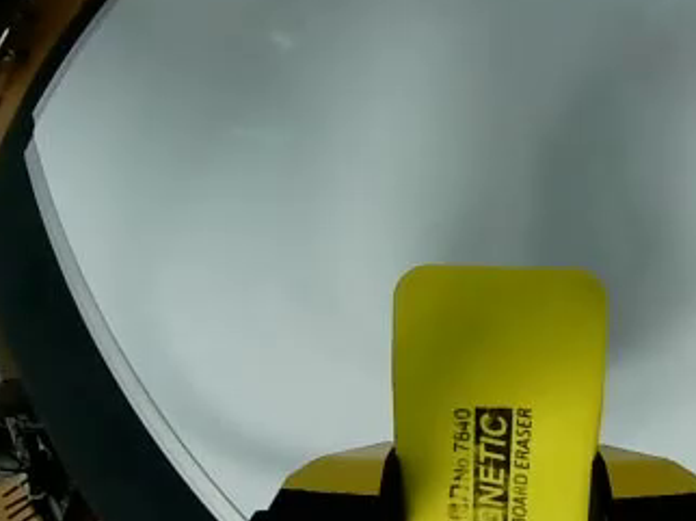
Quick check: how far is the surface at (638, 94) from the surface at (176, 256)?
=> 22.2cm.
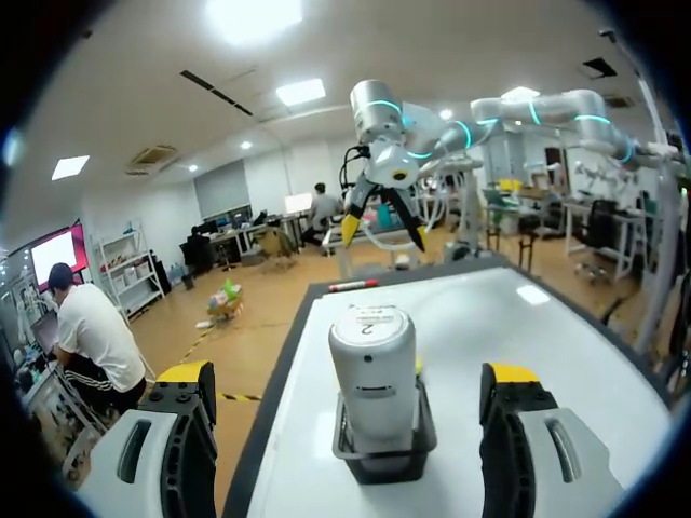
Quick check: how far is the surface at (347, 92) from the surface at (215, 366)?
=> 377.6cm.
